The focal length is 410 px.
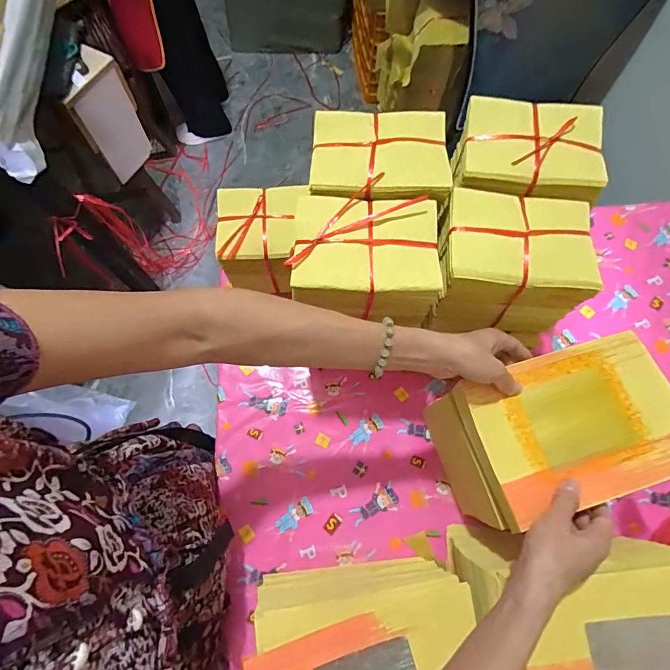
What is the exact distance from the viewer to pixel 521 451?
1.440ft

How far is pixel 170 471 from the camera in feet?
1.566

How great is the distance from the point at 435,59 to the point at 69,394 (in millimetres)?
1303

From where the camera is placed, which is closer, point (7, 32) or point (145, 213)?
point (7, 32)

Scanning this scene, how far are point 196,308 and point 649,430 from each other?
0.488 meters

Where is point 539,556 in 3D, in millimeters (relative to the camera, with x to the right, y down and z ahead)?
(180, 195, 358)

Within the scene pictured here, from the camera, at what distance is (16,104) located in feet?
2.717

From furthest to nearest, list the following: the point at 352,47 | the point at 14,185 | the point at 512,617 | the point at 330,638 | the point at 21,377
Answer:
the point at 352,47 → the point at 14,185 → the point at 330,638 → the point at 512,617 → the point at 21,377

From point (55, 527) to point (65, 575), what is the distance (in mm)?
27

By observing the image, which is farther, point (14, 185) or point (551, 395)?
point (14, 185)

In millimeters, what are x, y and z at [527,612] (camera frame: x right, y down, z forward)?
(156, 224, 328)

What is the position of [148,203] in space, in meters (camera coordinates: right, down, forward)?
(-0.717, -0.505, 1.558)

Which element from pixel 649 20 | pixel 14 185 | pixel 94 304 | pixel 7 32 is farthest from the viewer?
pixel 14 185

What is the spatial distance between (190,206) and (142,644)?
5.749 ft

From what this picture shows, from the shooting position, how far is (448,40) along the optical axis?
110.0 cm

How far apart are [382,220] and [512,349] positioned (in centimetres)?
21.1

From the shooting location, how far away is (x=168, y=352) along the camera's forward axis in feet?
1.024

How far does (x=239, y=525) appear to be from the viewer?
1.943ft

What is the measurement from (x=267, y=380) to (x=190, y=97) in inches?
58.26

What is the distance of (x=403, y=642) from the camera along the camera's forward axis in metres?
0.438

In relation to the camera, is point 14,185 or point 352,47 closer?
point 14,185

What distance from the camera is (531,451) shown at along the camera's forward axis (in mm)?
439

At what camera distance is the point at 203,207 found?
5.283ft
